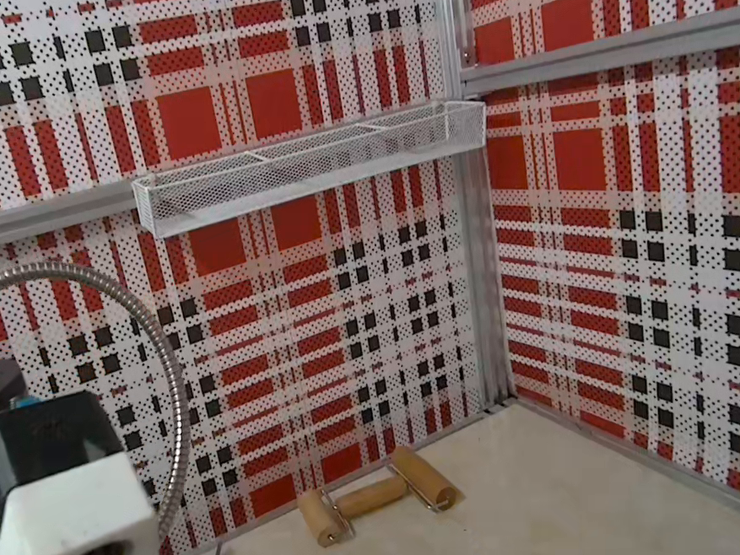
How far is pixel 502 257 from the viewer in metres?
0.91

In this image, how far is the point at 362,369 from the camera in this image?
849 millimetres

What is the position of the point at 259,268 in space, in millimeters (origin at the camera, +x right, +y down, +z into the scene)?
(-149, -11, 734)

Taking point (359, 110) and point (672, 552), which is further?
point (359, 110)

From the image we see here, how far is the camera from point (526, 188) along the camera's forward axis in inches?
32.77

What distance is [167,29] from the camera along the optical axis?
2.055 feet

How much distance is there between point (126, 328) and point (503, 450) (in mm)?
516

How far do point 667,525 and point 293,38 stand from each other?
2.153 ft

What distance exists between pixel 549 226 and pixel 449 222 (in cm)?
14.0

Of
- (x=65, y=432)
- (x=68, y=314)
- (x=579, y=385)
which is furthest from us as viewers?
(x=579, y=385)

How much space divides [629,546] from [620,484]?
98mm

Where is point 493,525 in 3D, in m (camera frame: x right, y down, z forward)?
(0.131, 0.261, 0.668)

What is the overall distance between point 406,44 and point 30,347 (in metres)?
0.61

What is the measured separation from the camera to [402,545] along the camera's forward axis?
2.131 ft

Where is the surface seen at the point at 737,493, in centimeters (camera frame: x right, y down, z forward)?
(39.3, 22.4, 71.0)

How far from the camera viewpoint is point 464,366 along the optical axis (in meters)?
0.95

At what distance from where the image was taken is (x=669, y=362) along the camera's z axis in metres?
0.74

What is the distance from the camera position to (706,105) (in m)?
0.62

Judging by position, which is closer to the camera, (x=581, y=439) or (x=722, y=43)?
(x=722, y=43)

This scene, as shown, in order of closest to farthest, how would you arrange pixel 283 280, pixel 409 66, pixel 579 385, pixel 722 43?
pixel 722 43
pixel 283 280
pixel 409 66
pixel 579 385

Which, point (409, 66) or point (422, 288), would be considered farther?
point (422, 288)

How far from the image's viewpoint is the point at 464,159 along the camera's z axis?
86.3cm

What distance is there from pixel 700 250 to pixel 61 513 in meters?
0.69
